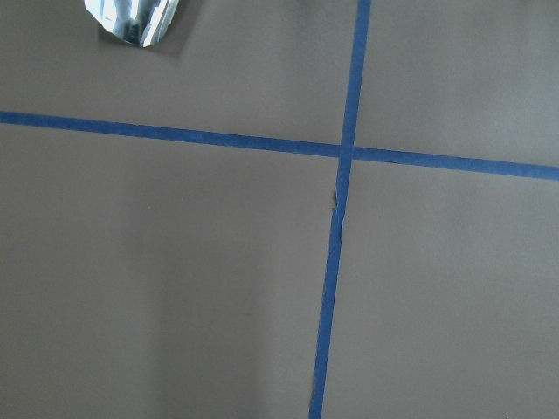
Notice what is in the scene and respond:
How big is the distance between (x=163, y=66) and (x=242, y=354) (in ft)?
0.797

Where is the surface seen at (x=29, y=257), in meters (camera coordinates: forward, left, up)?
(0.338, 0.210, -0.042)

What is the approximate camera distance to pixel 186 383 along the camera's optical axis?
333mm

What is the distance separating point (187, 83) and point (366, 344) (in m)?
0.255

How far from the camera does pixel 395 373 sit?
32.4 cm

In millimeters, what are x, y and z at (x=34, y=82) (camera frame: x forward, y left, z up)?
(333, 203, 104)

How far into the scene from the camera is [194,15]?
324mm

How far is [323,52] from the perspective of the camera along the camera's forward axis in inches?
12.58

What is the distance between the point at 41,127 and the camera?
0.334m

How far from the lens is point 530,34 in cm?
31.1

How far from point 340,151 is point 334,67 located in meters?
0.066

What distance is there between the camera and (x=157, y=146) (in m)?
0.329

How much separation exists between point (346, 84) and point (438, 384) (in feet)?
0.823

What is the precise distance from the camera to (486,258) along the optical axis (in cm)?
31.8

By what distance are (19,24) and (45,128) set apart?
9.0 cm

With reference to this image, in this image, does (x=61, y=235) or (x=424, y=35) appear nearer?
(x=424, y=35)

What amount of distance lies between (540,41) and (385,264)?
0.210 m

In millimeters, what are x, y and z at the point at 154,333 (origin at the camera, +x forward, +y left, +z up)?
(334, 104, -103)

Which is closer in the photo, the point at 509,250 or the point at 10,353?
the point at 509,250

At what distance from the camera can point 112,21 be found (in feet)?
1.026
